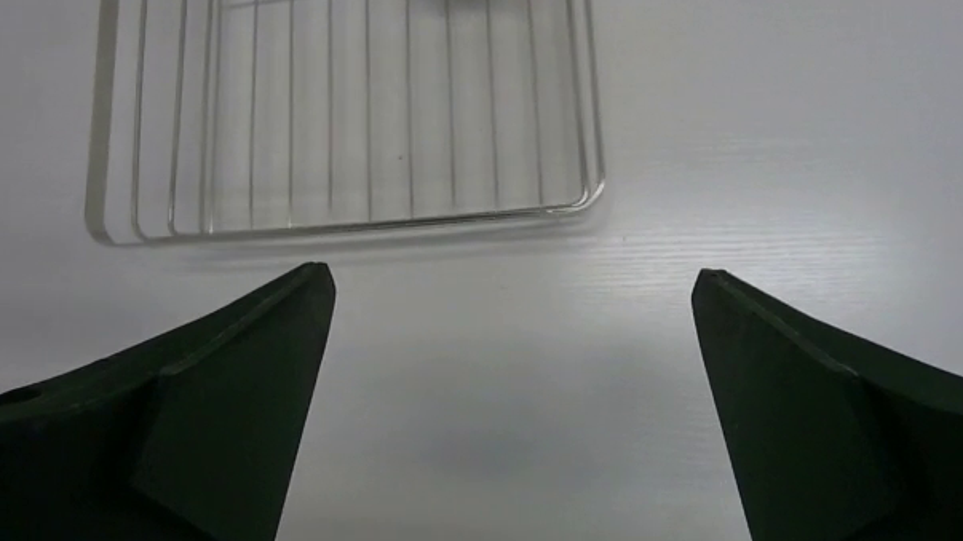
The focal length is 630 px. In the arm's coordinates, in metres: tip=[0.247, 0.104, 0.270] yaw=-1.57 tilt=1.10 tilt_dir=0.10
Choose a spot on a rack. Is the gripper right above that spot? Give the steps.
Rack: pixel (315, 90)
Where the gripper would land: (590, 321)
Offset right in the image ≈ -0.202 m
Offset up in the image ≈ 0.173 m
Image right, in the arm's axes = (cos(yaw), sin(yaw)) = (cos(-1.57), sin(-1.57)) = (0.001, -1.000)
Image up, in the arm's axes = (-sin(yaw), cos(yaw)) = (1.000, 0.001)
Move = offset right × image right + offset up × image up = -0.202 × (0.001, -1.000) + 0.173 × (1.000, 0.001) = (0.173, 0.202) m
Target = tip + move = (0.247, 0.104) + (0.173, 0.202) = (0.420, 0.306) m
Distance to move = √(0.173² + 0.202²) = 0.266 m
Lined up (within 0.02 m)? 0.266 ≥ 0.02, so no
